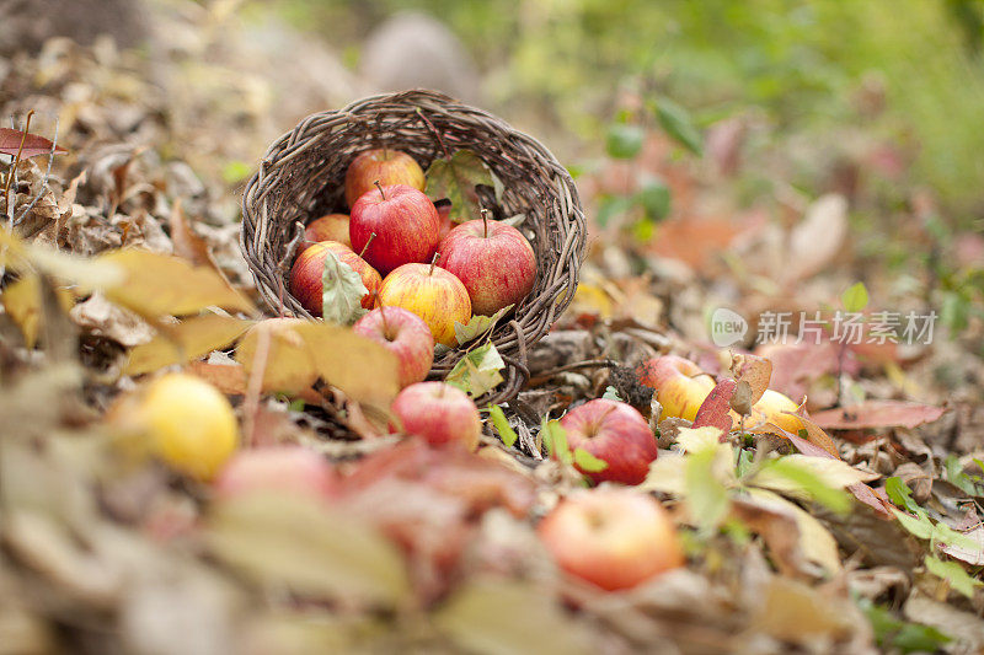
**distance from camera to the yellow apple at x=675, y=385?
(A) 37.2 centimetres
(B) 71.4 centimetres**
(B) 71.4 centimetres

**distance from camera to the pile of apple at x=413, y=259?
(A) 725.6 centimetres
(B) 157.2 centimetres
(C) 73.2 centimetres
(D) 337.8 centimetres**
(C) 73.2 centimetres

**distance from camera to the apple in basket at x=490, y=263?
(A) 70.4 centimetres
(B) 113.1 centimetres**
(A) 70.4 centimetres

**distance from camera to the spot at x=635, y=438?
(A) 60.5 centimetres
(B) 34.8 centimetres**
(A) 60.5 centimetres

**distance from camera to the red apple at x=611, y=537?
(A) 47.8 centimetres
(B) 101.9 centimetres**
(A) 47.8 centimetres

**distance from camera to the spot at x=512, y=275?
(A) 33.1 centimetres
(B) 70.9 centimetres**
(B) 70.9 centimetres

